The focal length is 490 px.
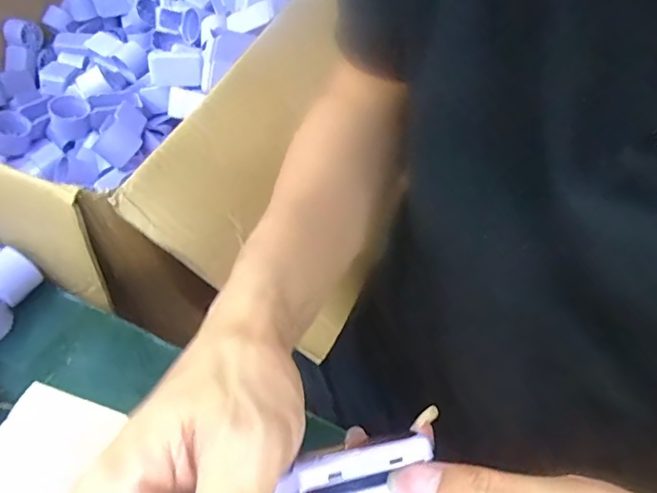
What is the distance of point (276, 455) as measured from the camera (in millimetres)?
155

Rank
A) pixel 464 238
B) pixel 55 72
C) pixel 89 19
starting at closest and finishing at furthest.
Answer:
pixel 464 238, pixel 55 72, pixel 89 19

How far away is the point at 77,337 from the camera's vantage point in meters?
0.387

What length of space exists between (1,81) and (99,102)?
0.270m

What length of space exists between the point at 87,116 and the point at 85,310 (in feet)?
0.770

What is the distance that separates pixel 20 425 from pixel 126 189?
0.183 metres

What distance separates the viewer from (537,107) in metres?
0.236

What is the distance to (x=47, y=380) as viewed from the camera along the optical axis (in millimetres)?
362

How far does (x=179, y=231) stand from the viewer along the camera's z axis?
1.153 feet

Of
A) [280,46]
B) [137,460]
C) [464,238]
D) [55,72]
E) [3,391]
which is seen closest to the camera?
[137,460]

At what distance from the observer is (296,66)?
47.0 centimetres

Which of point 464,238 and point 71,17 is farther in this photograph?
point 71,17

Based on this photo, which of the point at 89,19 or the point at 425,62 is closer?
the point at 425,62

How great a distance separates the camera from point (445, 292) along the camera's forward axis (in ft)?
1.172

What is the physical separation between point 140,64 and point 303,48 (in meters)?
0.247

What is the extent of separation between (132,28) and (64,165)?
35.8cm

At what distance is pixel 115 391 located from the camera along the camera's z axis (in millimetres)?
351

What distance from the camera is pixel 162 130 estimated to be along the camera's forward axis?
560mm

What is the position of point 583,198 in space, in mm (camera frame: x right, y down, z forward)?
(130, -24, 249)

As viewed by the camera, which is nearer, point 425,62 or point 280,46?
point 425,62

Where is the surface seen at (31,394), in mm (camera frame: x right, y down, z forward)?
(-216, 108, 354)

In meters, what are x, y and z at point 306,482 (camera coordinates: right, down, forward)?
(-0.008, 0.087, 0.180)

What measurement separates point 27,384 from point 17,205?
0.133m
